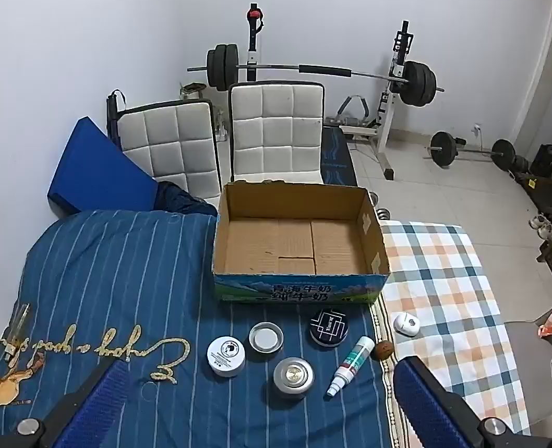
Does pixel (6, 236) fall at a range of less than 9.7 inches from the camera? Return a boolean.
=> false
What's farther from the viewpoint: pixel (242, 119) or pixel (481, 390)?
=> pixel (242, 119)
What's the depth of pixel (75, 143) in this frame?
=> 27.4 inches
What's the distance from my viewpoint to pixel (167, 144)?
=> 41.0 inches
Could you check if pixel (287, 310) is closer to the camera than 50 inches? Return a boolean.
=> true
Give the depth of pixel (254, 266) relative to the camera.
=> 25.7 inches
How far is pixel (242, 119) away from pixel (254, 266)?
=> 27.4 inches
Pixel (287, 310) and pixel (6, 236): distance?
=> 23.2 inches
